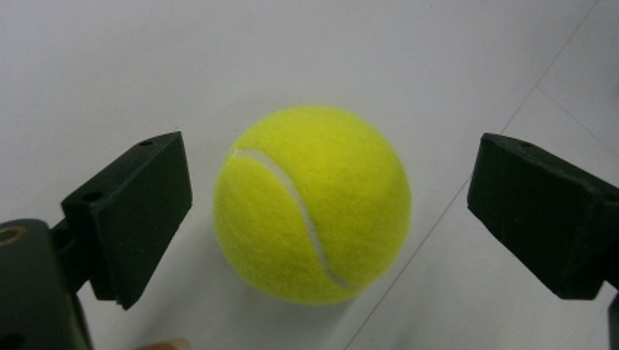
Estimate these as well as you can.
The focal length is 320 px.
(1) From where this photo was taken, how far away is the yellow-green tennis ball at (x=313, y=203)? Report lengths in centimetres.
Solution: ~8.1 cm
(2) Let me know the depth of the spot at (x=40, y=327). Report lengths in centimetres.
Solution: ~4.3 cm
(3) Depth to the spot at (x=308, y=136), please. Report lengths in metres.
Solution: ~0.084 m
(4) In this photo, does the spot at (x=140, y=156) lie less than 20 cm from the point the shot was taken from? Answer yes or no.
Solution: yes
